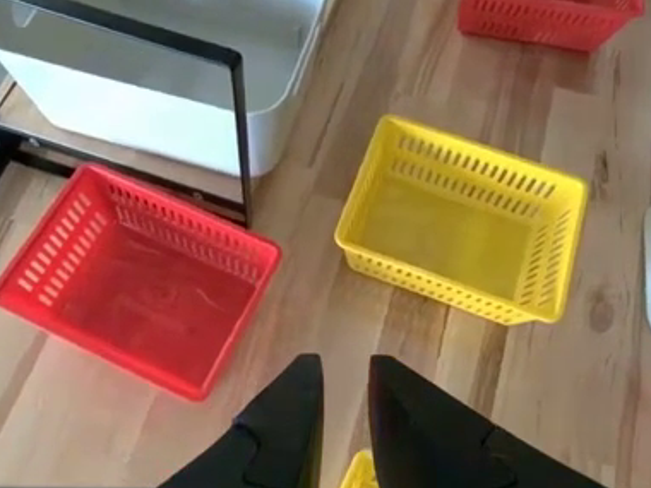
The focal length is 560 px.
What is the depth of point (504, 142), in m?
0.46
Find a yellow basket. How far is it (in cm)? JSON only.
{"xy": [461, 214], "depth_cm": 43.5}
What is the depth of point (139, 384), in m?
0.38
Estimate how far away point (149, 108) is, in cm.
33.3
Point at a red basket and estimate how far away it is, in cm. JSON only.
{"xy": [137, 274], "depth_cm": 40.7}
